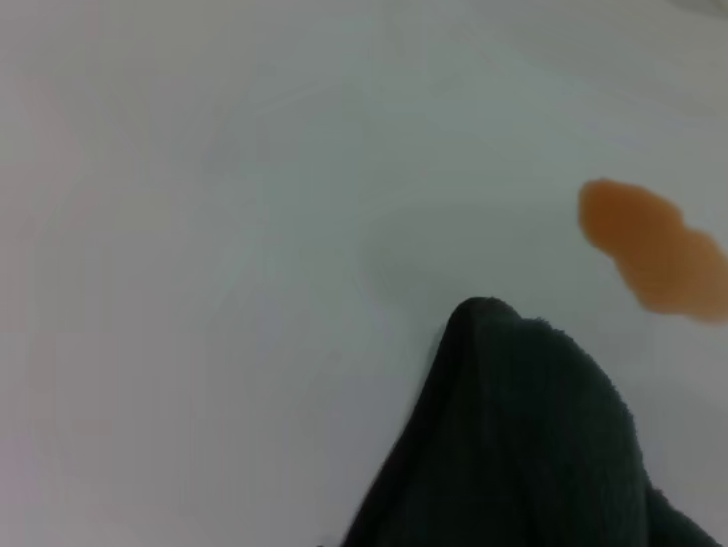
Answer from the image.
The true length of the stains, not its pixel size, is 2.5 inches.
